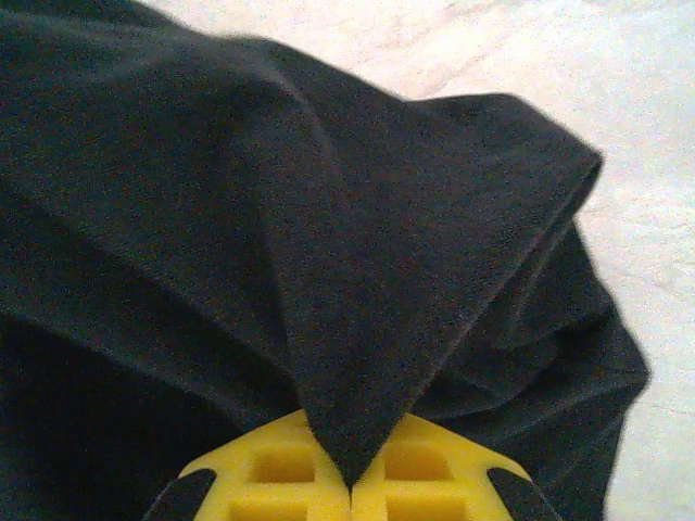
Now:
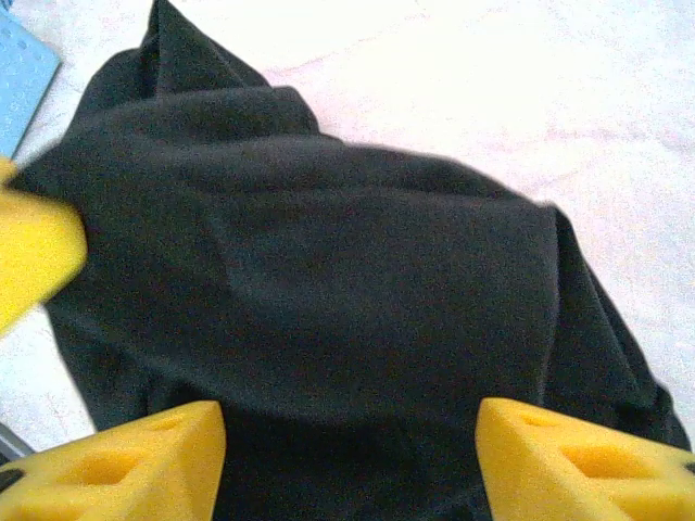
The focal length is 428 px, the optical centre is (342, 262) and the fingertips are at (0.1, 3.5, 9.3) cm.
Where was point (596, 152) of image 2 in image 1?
[503, 25]
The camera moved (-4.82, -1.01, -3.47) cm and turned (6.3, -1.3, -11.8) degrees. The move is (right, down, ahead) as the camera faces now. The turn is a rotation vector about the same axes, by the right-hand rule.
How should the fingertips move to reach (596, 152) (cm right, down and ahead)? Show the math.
Same point in image 1: (503, 25)
Lens distortion: small
Corrected for the turn = (503, 25) rotated by (-6.3, 1.3, 11.8) degrees = (545, 118)
Shift in x = 545 - 596 = -51 px
Pixels from centre = 545 - 342 = 203 px
Depth = (focal length * move right - pixels from centre * move ahead) / shift = (428 * (-4.82) - 203 * (-3.47)) / (-51) = (-2062.96 - (-704.41)) / (-51) = -1358.55 / (-51) = 26.6 cm
Right of the camera ~ 15.9 cm
Down from the camera ~ -6.9 cm
From the fingertips = (right, down, depth) - fingertips = (15.9, -6.9, 26.6) - (0.1, 3.5, 9.3) = (15.8, -10.4, 17.3) cm
If I closed now, would that point be between the fingertips? no
